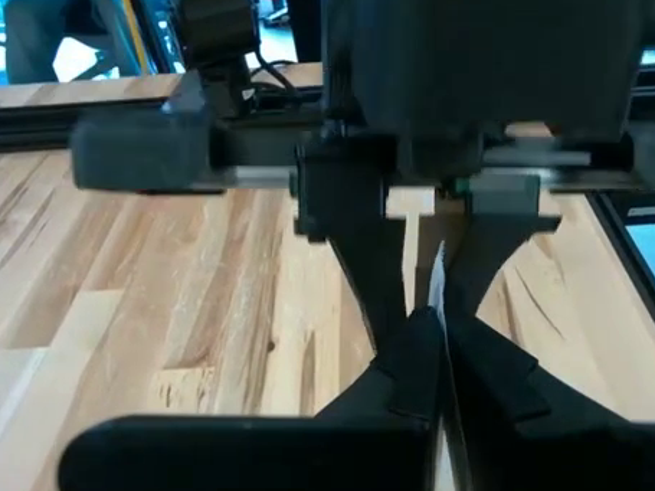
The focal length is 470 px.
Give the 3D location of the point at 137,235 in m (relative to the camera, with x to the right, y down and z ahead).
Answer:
(-0.178, -0.010, 0.465)

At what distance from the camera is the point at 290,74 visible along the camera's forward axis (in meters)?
0.66

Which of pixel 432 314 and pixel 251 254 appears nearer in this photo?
pixel 432 314

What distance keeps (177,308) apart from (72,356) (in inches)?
3.15

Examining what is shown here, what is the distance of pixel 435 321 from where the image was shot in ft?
0.30

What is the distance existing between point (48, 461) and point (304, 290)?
0.658ft

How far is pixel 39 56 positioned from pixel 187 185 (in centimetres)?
255.1

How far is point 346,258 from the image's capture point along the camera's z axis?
0.14 meters

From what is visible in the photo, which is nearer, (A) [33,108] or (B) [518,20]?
(B) [518,20]

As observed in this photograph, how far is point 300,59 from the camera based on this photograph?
0.93 m

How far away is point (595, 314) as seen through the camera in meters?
0.33

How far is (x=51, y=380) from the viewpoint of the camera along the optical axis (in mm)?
358

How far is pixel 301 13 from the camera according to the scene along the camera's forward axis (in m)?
0.88

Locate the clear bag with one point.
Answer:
(436, 293)

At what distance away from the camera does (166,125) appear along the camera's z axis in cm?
12.7

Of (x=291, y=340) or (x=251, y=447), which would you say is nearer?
(x=251, y=447)

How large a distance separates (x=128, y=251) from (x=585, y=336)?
0.39 m

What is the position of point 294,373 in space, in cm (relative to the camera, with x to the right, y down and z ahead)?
(-2.2, 9.0, 33.3)
